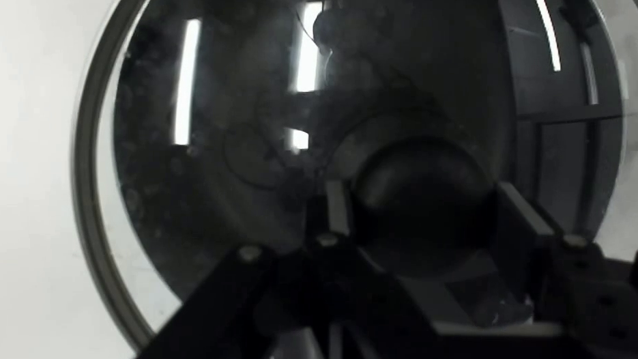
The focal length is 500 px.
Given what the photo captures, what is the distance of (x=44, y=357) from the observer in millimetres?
387

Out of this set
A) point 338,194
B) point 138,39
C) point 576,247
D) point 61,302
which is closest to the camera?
point 576,247

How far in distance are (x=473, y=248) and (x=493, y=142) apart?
0.205ft

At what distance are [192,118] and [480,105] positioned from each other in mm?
115

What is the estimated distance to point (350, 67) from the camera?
0.635ft

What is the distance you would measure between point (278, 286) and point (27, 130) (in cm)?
30.9

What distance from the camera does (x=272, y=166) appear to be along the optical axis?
0.651 feet

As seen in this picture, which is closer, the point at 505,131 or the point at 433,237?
the point at 433,237

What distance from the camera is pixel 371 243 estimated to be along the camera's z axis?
0.513ft

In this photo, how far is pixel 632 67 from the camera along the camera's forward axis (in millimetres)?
331

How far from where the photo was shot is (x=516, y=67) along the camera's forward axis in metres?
0.20

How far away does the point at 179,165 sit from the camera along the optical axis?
20.1cm

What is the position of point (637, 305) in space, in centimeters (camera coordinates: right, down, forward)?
(6.1, 2.4, 9.7)

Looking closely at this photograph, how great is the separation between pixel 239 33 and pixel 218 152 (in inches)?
1.86

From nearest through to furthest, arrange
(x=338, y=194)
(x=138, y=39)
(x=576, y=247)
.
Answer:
(x=576, y=247), (x=338, y=194), (x=138, y=39)

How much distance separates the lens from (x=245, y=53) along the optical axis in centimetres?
19.3

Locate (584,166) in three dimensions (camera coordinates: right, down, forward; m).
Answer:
(0.111, -0.006, 0.208)

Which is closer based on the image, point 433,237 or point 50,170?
point 433,237

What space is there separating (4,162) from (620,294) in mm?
381

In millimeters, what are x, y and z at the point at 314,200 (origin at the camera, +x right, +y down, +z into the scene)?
(-1, 6, 155)

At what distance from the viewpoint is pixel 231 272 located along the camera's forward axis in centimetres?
11.2

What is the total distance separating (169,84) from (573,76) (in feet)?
0.53

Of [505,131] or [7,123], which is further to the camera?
[7,123]
